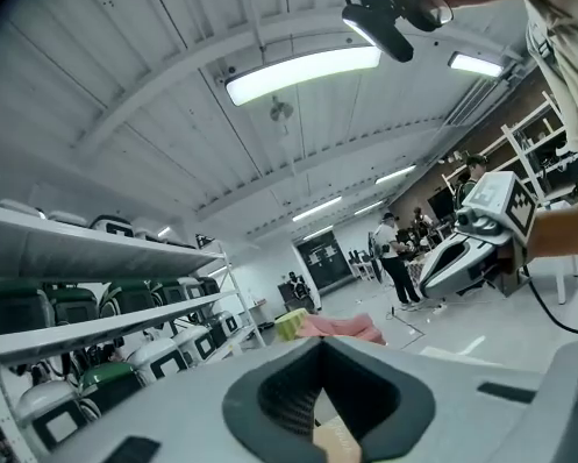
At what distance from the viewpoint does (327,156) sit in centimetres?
265.6

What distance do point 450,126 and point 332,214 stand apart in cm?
363.7

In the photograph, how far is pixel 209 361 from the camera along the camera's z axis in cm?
96.5

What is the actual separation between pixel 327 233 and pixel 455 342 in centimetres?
424.1

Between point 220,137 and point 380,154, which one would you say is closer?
point 220,137

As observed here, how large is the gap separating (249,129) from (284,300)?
168.28 inches

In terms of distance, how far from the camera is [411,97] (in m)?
1.925

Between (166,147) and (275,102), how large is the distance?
1141 mm

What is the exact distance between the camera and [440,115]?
244.0 centimetres

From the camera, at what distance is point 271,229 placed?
466.1cm

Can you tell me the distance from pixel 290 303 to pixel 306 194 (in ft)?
9.750

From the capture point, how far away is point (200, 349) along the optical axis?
0.994 meters

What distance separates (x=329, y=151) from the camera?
2.666 metres

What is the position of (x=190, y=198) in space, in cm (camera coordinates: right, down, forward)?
(-145.2, -50.0, 248.9)

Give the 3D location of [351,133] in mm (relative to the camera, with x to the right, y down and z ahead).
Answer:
(931, -1569, 2494)

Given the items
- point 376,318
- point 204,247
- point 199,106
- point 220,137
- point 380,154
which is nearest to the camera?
point 199,106

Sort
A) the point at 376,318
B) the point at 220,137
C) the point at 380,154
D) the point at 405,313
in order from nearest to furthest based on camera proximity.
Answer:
the point at 220,137 < the point at 405,313 < the point at 376,318 < the point at 380,154

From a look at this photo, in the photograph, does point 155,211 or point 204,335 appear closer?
point 204,335

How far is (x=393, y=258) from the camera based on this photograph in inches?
97.78

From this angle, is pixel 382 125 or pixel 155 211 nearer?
pixel 155 211

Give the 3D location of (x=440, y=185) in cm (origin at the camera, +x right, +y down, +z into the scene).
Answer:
(406.7, -139.5, 375.1)

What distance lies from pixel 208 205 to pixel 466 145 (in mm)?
5544

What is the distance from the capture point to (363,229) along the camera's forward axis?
497.8 centimetres
